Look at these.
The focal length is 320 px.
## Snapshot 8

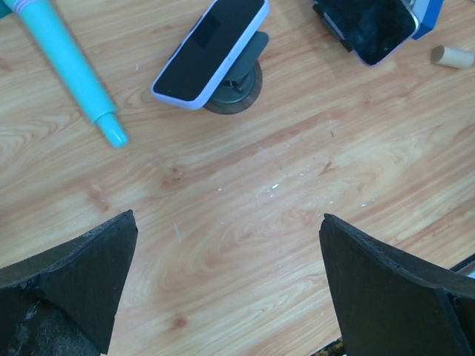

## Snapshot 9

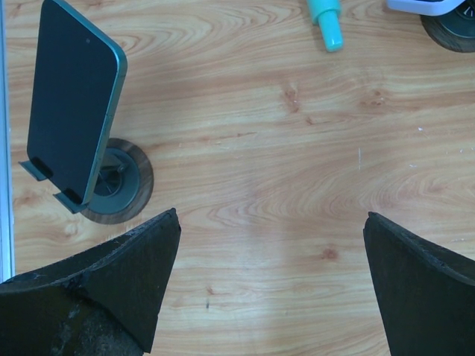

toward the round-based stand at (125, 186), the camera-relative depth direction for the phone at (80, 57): farther
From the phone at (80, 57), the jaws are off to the right as seen in the photo.
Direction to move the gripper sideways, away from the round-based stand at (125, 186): right.
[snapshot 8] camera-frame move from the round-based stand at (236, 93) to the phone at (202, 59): 37 mm to the left, 20 mm up and 55 mm back
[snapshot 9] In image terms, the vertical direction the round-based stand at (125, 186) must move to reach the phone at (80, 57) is up.
